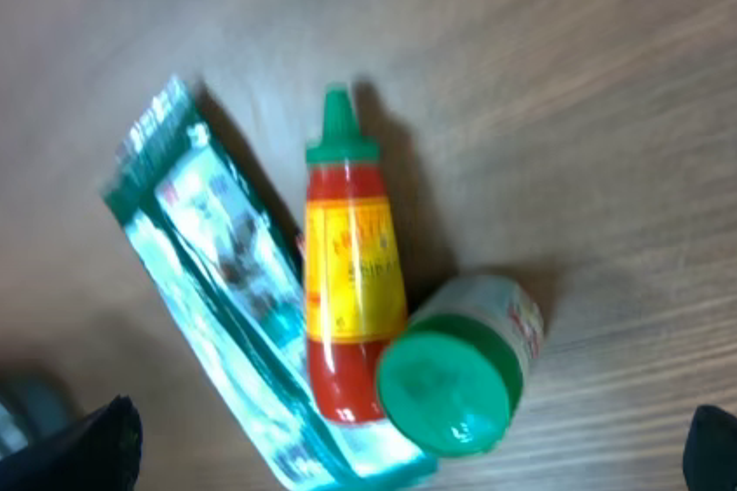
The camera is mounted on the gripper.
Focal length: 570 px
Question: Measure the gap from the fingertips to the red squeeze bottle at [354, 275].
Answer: Around 20.4 centimeters

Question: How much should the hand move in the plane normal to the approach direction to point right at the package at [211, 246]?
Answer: Left by 13.5 centimeters and down by 9.7 centimeters

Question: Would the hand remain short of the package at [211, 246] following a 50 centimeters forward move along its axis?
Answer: No

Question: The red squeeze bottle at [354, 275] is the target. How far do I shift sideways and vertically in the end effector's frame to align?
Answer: Left by 3.2 centimeters and down by 7.7 centimeters

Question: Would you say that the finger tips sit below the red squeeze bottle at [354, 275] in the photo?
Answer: Yes

